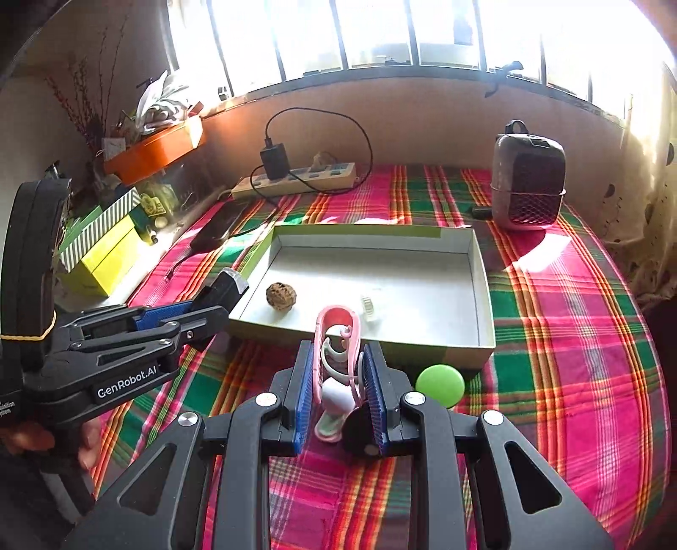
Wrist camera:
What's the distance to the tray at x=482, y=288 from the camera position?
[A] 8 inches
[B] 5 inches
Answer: A
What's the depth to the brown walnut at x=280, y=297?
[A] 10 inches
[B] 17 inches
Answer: A
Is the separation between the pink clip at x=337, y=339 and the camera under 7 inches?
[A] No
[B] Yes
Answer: B
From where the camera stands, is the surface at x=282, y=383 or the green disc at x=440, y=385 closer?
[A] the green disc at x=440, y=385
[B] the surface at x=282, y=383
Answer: B
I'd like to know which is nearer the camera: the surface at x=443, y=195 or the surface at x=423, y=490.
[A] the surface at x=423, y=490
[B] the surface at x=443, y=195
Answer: A
